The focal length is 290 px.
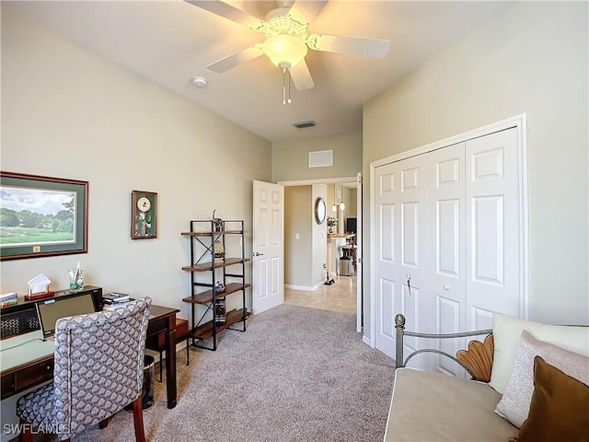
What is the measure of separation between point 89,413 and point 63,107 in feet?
6.88

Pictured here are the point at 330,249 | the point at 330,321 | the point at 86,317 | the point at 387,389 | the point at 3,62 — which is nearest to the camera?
the point at 86,317

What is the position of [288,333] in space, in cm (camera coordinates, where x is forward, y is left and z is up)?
(368, 8, -143)

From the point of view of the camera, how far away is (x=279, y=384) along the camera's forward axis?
8.29ft

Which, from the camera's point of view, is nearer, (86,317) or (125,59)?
(86,317)

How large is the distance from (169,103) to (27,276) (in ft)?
6.77

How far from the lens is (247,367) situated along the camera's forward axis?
282cm

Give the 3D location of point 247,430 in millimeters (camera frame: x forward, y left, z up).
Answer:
(1968, 321, -1419)

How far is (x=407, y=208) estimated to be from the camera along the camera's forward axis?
2805mm

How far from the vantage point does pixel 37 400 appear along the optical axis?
1529 mm

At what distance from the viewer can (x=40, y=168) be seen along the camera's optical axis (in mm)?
2055

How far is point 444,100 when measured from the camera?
2.36 meters

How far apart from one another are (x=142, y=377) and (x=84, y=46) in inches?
98.8

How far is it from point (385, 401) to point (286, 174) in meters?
3.69

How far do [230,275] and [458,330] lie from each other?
2.79m

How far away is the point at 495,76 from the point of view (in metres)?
1.95

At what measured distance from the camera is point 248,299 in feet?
14.9

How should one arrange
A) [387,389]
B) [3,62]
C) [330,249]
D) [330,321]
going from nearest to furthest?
[3,62], [387,389], [330,321], [330,249]

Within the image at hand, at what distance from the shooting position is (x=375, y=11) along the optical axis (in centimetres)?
191

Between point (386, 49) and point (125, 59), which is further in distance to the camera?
point (125, 59)

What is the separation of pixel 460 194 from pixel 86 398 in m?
2.71

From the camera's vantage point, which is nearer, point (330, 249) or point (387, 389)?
point (387, 389)

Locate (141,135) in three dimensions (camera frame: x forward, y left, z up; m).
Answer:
(2.82, 1.49, 0.83)
